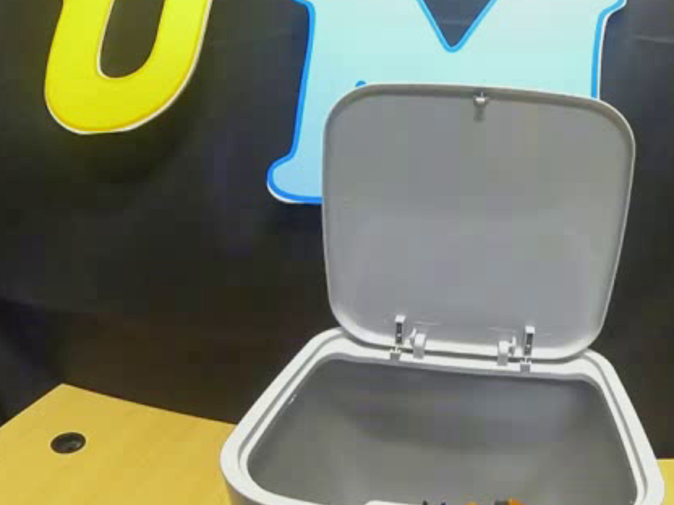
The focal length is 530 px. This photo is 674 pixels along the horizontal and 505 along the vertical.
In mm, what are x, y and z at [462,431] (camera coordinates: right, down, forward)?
(88, 151, 355)

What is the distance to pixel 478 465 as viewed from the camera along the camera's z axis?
1.204 ft

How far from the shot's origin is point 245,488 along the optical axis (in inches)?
7.79

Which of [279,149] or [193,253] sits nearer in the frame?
[279,149]

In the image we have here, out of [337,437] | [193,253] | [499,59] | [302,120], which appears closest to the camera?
[337,437]

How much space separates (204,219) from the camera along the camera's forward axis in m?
0.576

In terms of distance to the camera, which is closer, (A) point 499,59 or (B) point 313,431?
(B) point 313,431

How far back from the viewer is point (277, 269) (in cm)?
56.5

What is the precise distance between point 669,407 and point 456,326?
38.7 cm

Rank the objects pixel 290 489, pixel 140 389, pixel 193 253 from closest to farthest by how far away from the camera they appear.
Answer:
pixel 290 489 → pixel 193 253 → pixel 140 389

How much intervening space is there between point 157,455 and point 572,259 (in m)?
0.568

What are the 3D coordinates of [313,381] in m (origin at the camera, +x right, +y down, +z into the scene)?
(-0.018, 0.094, 0.331)

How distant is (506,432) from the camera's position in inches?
13.58

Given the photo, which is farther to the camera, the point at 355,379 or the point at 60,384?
the point at 60,384

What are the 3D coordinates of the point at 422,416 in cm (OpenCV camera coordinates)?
(5.8, 13.6, 35.8)

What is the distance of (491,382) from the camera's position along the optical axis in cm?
32.7

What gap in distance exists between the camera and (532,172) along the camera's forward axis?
0.279m

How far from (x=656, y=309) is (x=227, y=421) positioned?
56.5 cm

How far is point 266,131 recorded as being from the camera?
53.3cm

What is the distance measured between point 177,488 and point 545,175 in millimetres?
544

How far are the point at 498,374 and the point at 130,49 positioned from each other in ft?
1.886

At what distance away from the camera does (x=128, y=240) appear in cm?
61.5

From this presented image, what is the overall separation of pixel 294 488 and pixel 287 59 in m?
0.448
